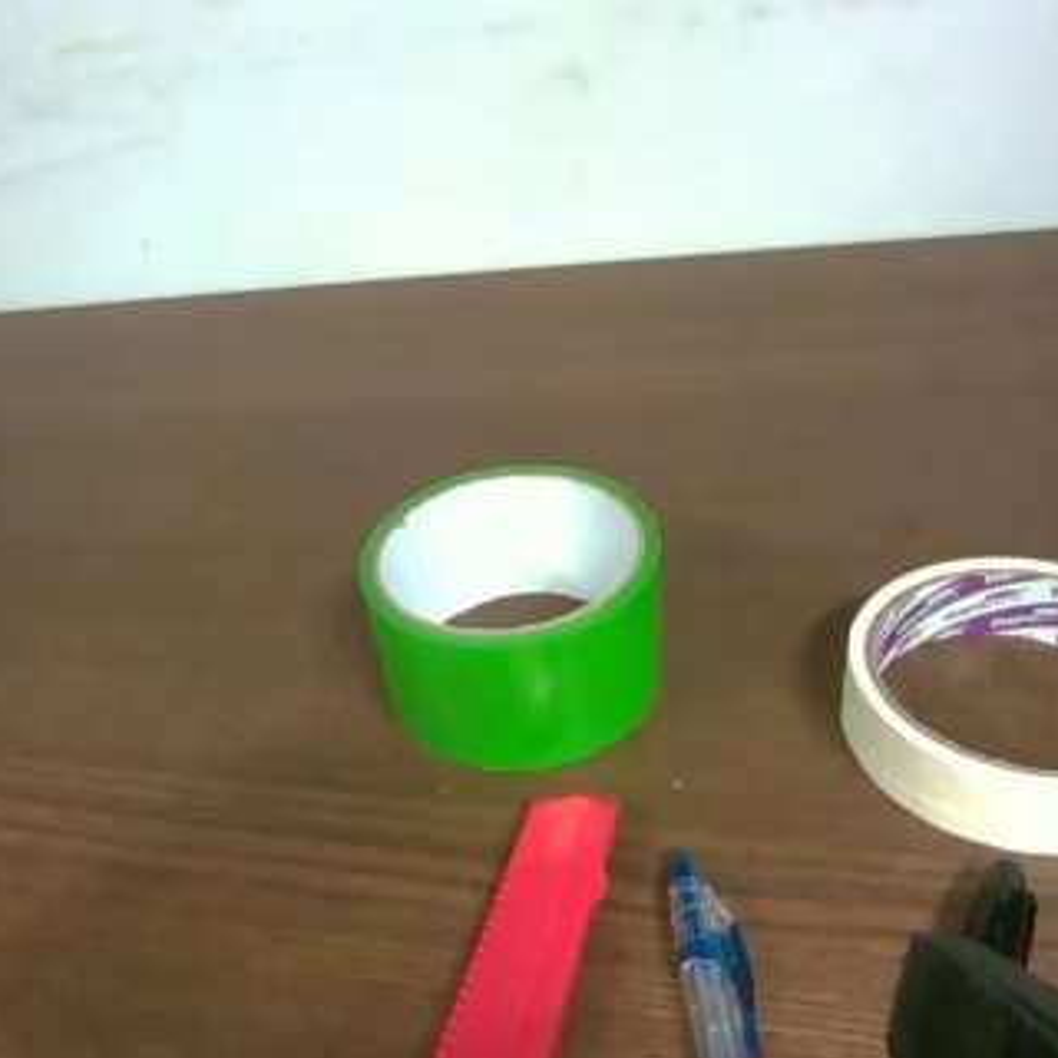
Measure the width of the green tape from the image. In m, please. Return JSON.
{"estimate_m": 0.082}

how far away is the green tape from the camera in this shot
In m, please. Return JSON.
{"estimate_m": 0.300}

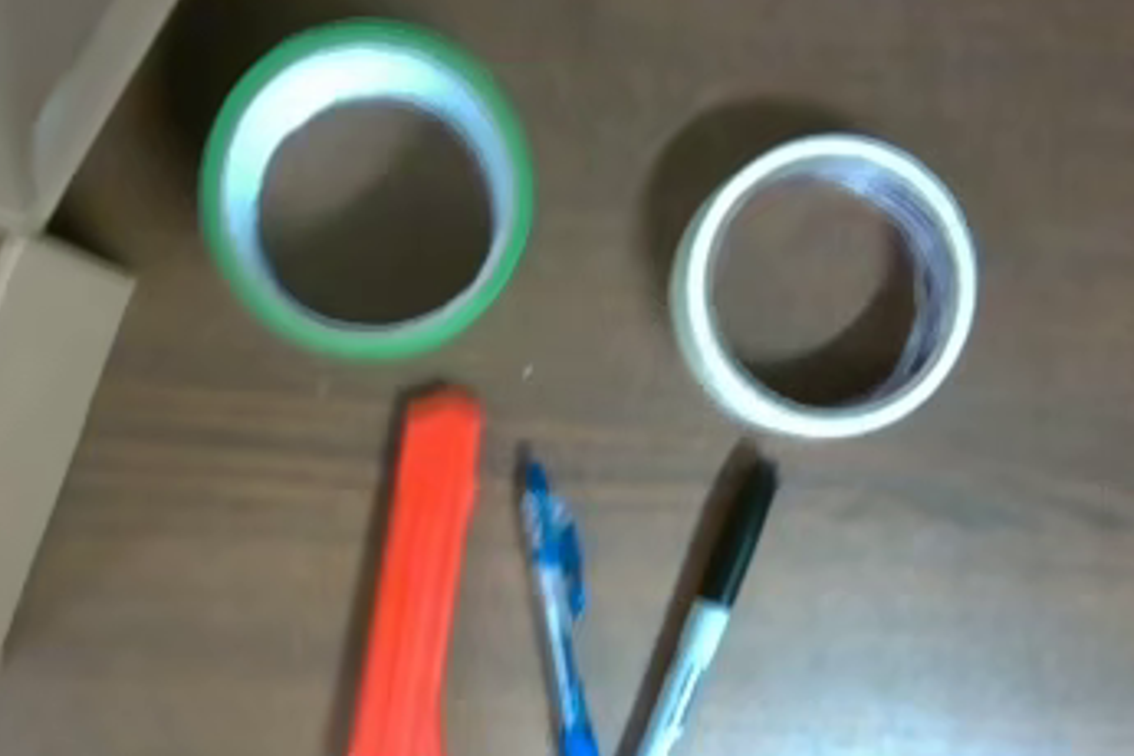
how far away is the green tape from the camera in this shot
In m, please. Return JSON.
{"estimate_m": 0.299}

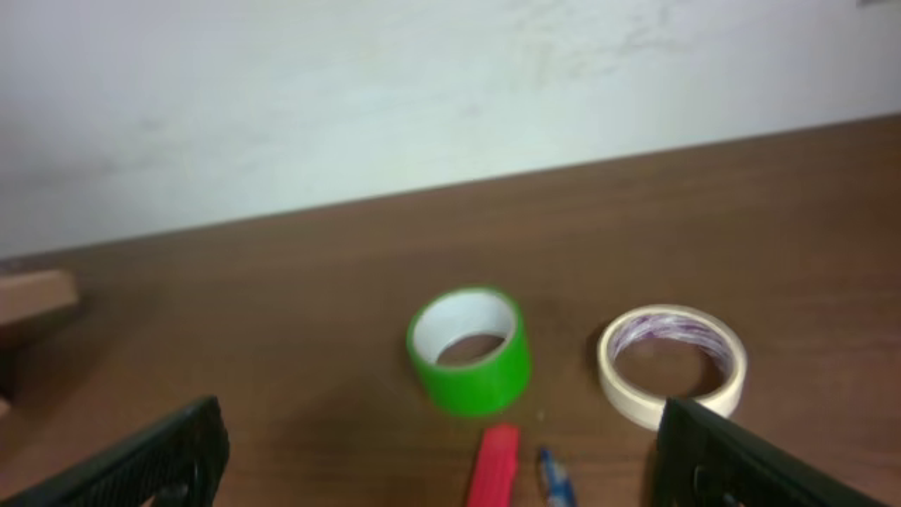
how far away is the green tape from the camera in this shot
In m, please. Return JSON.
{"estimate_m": 0.321}

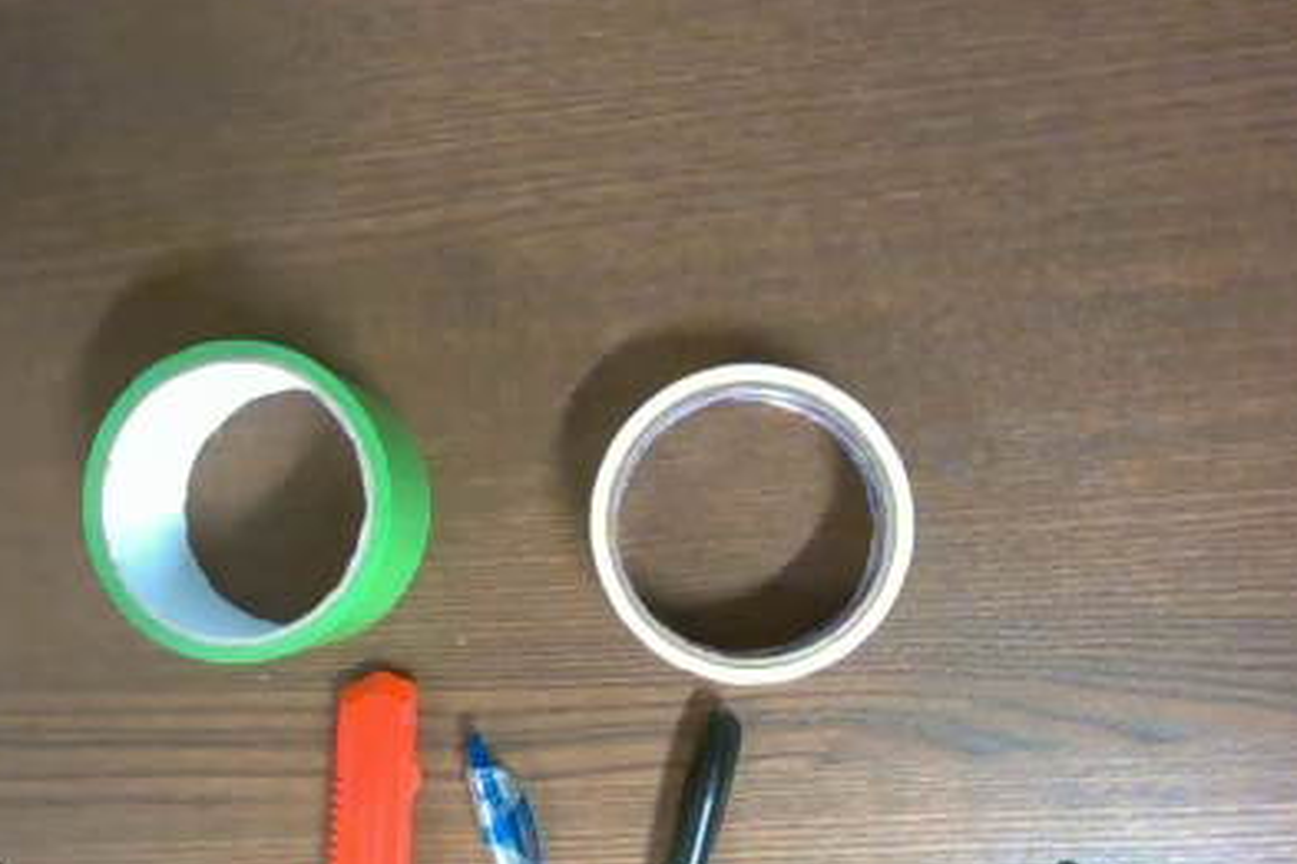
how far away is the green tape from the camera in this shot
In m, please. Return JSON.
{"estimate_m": 0.315}

